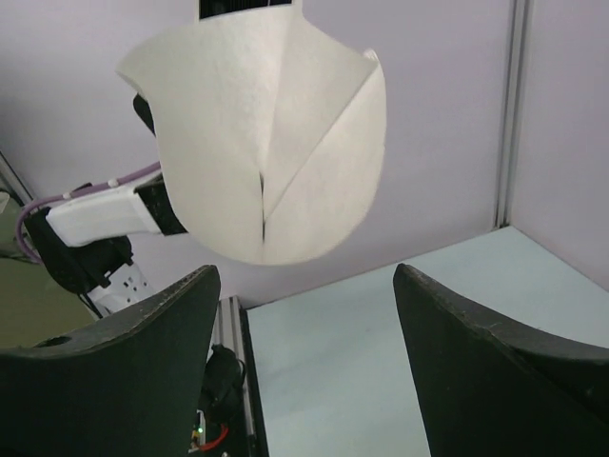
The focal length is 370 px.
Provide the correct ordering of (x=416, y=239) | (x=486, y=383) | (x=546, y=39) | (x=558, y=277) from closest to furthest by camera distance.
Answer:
(x=486, y=383), (x=546, y=39), (x=558, y=277), (x=416, y=239)

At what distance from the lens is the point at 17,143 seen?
63.8 centimetres

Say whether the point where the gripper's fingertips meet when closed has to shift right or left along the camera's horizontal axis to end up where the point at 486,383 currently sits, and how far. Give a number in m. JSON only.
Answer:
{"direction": "right", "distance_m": 0.037}

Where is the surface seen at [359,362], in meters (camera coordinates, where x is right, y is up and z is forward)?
(0.096, -0.249, 0.703)

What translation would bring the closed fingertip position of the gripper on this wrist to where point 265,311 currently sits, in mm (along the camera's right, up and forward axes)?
(-101, -173, 721)

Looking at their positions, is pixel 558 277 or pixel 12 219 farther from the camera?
pixel 558 277

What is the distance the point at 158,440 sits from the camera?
0.299 ft

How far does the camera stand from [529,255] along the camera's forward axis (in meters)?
0.85

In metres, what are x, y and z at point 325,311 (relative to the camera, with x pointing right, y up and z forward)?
(0.038, -0.181, 0.831)

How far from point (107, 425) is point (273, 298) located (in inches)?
35.22

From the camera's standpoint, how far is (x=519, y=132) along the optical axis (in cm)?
85.4

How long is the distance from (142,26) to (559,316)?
898 millimetres

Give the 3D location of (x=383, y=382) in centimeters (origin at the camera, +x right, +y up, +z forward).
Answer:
(13.2, -26.9, 65.9)

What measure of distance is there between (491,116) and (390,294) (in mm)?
467

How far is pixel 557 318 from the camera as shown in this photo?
2.279ft

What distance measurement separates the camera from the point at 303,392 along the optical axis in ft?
2.21

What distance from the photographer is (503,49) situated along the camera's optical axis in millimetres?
770

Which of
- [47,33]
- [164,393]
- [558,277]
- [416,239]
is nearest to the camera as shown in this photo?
[164,393]

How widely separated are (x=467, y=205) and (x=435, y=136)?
0.23 meters

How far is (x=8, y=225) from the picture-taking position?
648 mm

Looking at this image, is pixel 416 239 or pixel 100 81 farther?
pixel 416 239

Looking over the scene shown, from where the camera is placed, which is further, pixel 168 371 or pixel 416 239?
pixel 416 239

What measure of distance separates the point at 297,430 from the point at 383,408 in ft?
0.48

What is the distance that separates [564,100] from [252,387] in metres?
0.81

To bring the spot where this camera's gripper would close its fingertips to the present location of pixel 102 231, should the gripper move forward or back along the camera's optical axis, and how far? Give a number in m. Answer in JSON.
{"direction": "forward", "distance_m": 0.274}

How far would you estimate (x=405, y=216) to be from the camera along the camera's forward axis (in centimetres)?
92.6

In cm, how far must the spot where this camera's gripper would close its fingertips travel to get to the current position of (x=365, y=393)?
57.5
